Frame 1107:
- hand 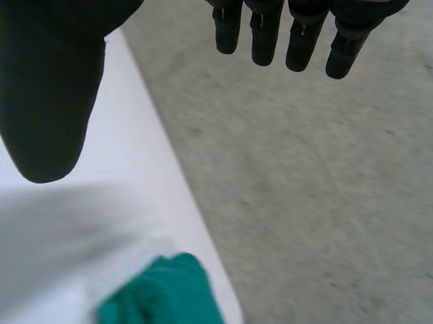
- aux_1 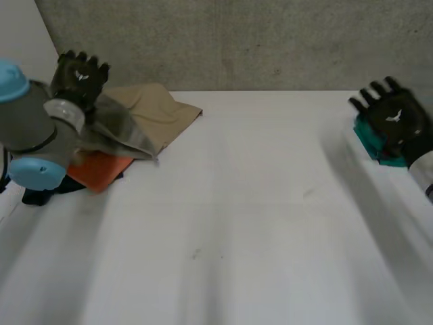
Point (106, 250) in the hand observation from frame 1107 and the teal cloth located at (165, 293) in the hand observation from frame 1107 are 10.5 centimeters apart.
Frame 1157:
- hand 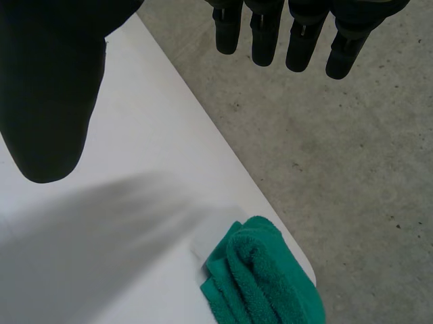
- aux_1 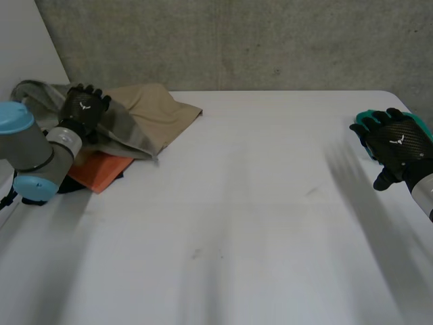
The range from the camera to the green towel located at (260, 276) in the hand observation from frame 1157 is 26.5 centimeters.
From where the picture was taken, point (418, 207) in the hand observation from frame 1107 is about 52.5 centimeters away.
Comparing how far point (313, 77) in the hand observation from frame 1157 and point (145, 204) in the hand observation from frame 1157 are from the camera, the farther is point (313, 77) in the hand observation from frame 1157.
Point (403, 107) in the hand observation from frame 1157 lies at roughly 54.4 centimeters from the camera.
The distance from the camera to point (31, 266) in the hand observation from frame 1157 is 16.8 centimeters.
